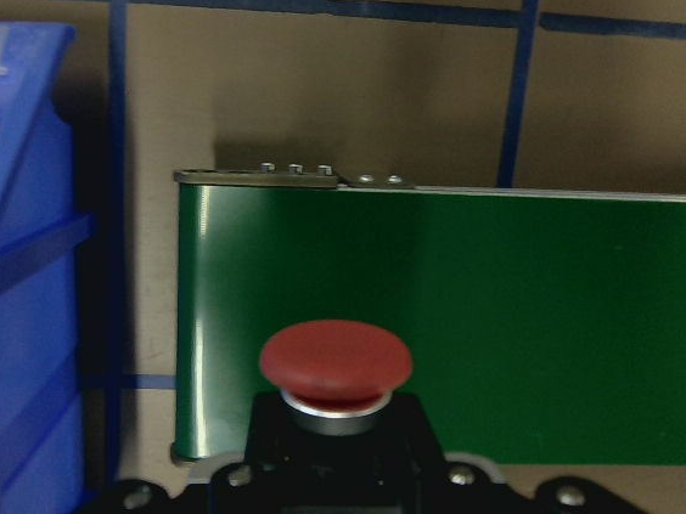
the red-capped button at (333, 362) width = 4 cm
